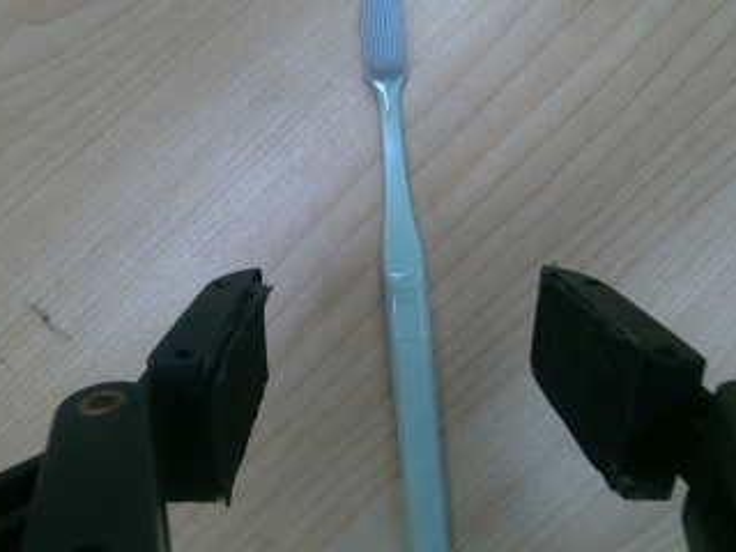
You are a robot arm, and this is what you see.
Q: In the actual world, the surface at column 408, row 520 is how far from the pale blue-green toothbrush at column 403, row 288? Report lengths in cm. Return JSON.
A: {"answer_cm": 7.5}
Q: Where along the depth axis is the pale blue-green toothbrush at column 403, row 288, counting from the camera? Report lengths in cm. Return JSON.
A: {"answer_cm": 14.8}
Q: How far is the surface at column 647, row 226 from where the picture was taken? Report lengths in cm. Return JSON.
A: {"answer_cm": 15.0}
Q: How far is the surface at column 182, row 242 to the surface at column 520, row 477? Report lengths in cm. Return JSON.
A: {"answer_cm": 12.9}
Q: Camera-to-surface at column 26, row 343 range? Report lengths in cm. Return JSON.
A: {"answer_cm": 15.6}
